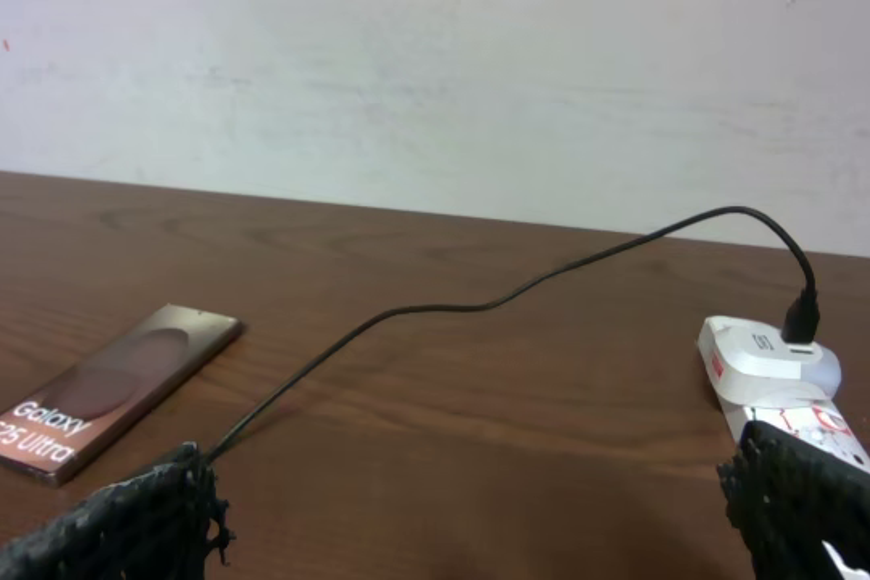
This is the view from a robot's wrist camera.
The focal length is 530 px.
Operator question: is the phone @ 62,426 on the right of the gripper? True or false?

False

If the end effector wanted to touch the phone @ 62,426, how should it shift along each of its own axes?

Left 0.242 m; down 0.137 m; forward 0.179 m

